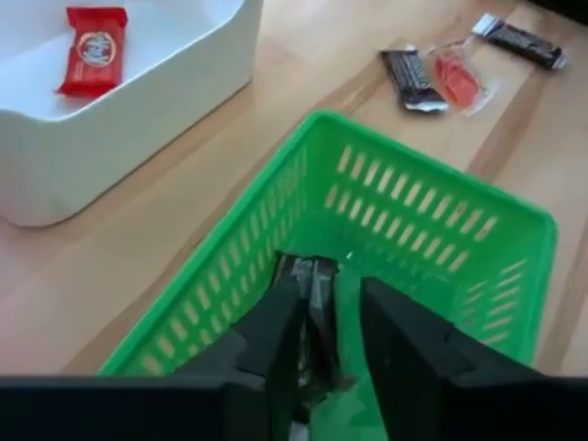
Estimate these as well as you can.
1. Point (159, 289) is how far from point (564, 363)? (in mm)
194 millimeters
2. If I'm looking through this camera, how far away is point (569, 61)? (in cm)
32.7 centimeters
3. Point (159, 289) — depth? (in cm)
18.5 centimeters
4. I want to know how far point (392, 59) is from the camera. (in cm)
29.5 centimeters
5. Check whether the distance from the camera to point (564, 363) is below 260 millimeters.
yep
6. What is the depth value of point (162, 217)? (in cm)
20.6 centimeters
